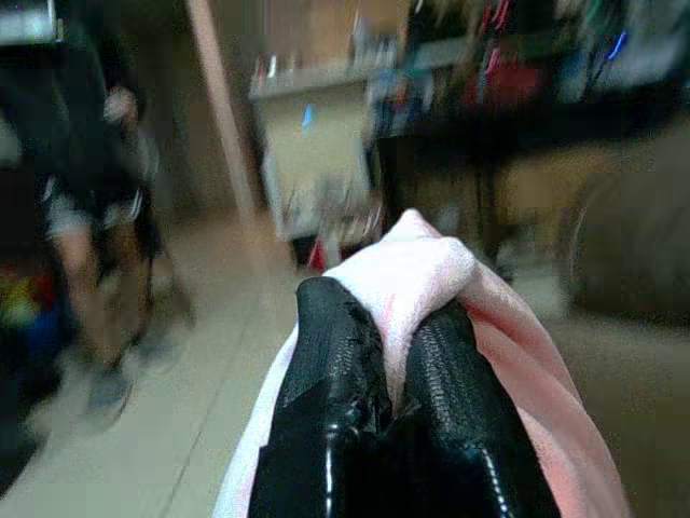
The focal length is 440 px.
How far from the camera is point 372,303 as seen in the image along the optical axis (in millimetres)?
78

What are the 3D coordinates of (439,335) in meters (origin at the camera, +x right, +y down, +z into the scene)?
(0.015, 0.013, 0.070)

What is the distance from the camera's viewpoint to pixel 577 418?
11.1 cm

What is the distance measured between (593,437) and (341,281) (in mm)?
83

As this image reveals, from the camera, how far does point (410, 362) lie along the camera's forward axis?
69 millimetres

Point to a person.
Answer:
(91,216)

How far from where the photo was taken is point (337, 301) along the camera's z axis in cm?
7.6

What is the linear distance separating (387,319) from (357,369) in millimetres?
14

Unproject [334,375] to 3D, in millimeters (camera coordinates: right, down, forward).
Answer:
(-2, 17, 63)

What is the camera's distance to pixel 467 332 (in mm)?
72

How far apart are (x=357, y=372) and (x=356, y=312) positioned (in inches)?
0.50

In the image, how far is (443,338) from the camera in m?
0.070

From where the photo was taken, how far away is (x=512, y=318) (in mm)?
111

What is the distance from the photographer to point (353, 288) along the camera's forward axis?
8.4 cm
